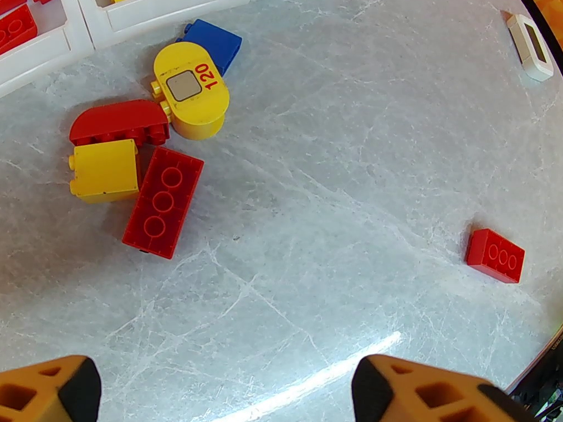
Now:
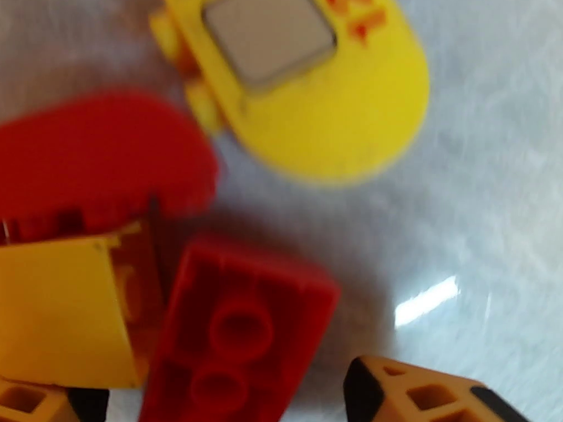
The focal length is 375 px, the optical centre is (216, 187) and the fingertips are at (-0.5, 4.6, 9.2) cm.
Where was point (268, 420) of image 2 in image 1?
[180, 216]
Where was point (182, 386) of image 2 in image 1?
[149, 200]
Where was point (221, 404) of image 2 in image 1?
[163, 208]
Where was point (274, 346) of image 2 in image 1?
[182, 184]
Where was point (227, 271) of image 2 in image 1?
[168, 156]
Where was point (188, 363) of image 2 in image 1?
[153, 190]
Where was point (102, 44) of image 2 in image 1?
[126, 92]
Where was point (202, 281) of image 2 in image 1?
[160, 160]
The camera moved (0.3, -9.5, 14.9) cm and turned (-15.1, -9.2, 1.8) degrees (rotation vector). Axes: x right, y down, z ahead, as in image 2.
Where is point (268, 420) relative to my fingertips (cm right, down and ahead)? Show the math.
Same point in image 1: (180, 216)
Lens distortion: too large to triangulate
Depth by eye ~ 7.2 cm
Right of the camera ~ 1.2 cm
Down from the camera ~ 5.4 cm
From the fingertips = (right, down, depth) - fingertips = (1.2, 5.4, 7.2) - (-0.5, 4.6, 9.2) = (1.7, 0.8, -2.0) cm
Between the fingers? yes
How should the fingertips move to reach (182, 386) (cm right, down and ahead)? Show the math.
Same point in image 1: (149, 200)
Lens distortion: too large to triangulate
Depth by eye ~ 7.5 cm
Right of the camera ~ -0.8 cm
Down from the camera ~ 4.5 cm
From the fingertips = (right, down, depth) - fingertips = (-0.8, 4.5, 7.5) - (-0.5, 4.6, 9.2) = (-0.3, -0.1, -1.7) cm
Between the fingers? yes
